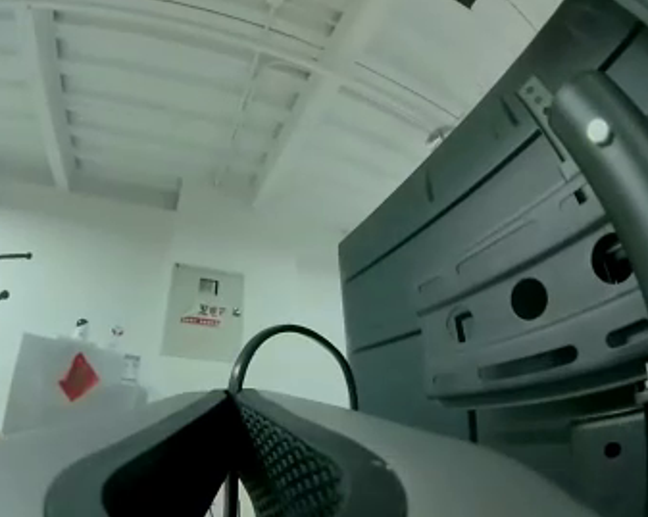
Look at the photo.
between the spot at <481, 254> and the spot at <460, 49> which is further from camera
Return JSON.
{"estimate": "spot at <460, 49>"}
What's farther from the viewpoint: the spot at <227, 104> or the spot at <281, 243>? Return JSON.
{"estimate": "spot at <281, 243>"}
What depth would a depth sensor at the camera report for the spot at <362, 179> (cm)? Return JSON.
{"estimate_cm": 234}
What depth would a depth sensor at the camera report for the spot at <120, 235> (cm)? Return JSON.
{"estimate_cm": 166}
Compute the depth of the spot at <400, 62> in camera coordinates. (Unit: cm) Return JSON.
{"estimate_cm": 148}
